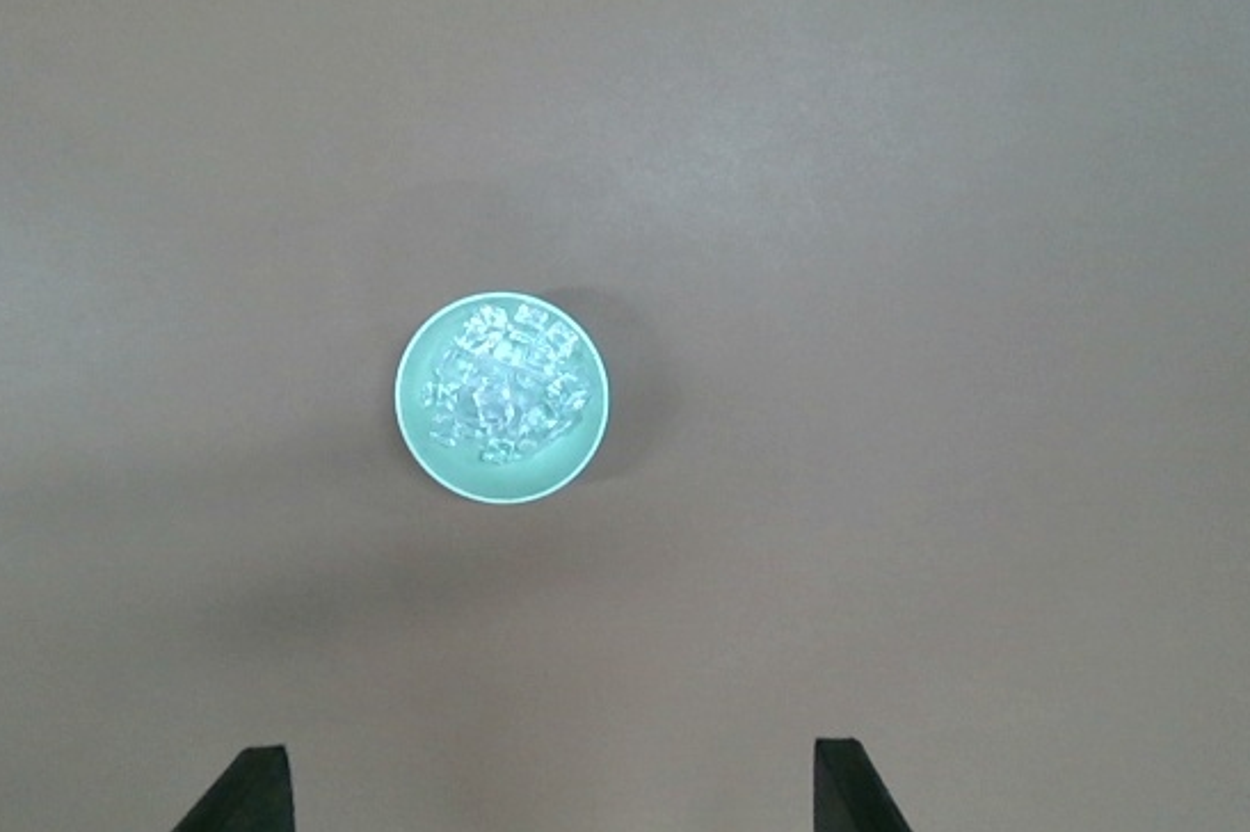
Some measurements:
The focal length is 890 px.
<question>What would you say the width of the ice is?</question>
<answer>10.0 centimeters</answer>
<question>Report the depth value at the ice.</question>
<answer>58.3 centimeters</answer>
<question>How wide should I open the fingers to get around the pale green bowl?</question>
<answer>13.7 centimeters</answer>
<question>Find the depth of the pale green bowl.</question>
<answer>57.9 centimeters</answer>
